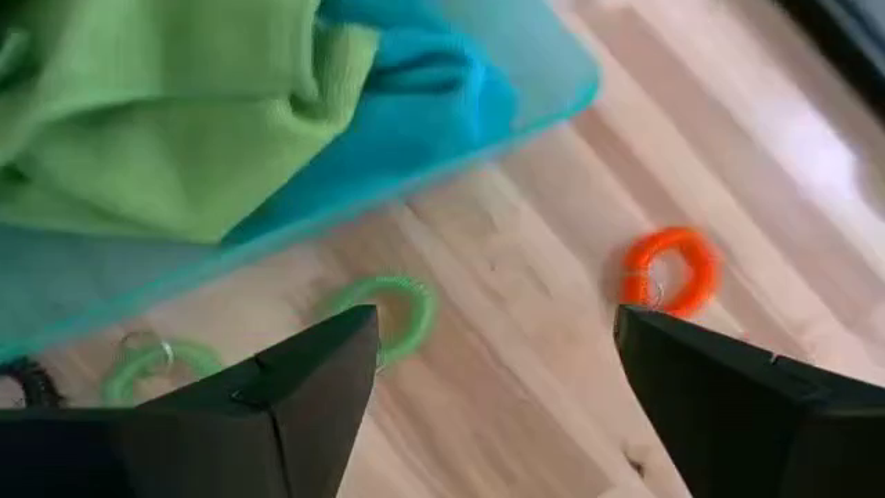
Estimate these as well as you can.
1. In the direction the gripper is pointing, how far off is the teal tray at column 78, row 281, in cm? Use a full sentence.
The along-axis distance from the fingertips to the teal tray at column 78, row 281 works out to 8.1 centimeters.
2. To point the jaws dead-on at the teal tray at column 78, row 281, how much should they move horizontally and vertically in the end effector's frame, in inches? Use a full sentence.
It's 6.8 inches left and 1.0 inches down in the gripper's frame.
